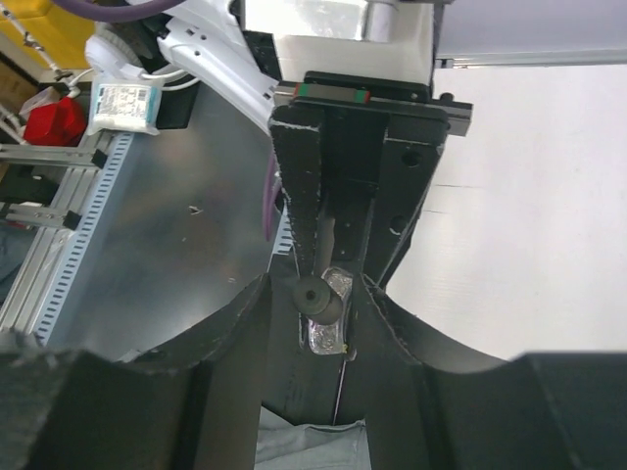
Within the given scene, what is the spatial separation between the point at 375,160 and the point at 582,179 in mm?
441

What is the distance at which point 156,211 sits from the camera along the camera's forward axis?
63.0cm

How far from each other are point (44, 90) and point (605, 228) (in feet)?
8.701

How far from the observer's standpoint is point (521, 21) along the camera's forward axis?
0.557m

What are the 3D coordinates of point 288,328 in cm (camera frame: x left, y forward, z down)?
(3.4, 49.8, 11.5)

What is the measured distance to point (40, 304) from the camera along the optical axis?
61.4 cm

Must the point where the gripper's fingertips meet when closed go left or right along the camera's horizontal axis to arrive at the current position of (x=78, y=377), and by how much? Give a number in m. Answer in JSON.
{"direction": "left", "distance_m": 0.021}

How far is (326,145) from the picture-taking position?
0.554 feet

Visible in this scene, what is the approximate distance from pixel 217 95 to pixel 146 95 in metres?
0.121

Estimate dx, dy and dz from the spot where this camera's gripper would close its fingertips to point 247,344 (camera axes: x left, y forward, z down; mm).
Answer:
(16, -52, 9)

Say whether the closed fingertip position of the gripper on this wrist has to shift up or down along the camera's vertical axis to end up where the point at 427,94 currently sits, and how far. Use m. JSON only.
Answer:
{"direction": "up", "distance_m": 0.074}

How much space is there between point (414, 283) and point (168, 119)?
511 mm

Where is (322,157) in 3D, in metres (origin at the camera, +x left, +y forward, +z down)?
(-0.003, 0.162, -0.035)

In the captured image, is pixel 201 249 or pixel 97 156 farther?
pixel 97 156

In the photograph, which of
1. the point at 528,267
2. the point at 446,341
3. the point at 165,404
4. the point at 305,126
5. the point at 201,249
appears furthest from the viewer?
the point at 201,249

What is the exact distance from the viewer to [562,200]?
0.476 m

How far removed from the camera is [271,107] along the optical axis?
414 millimetres

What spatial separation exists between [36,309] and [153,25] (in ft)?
1.592

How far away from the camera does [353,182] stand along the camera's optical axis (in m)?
0.188

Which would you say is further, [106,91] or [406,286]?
[106,91]

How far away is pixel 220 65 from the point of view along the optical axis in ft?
1.340

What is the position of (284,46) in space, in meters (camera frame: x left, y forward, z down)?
(0.012, 0.148, -0.075)

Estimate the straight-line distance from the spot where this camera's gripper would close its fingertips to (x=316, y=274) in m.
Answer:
0.043

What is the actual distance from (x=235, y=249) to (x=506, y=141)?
411 millimetres

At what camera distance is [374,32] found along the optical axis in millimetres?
110

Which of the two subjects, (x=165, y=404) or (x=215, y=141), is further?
(x=215, y=141)

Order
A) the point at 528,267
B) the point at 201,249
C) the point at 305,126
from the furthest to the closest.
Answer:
the point at 201,249 > the point at 528,267 > the point at 305,126
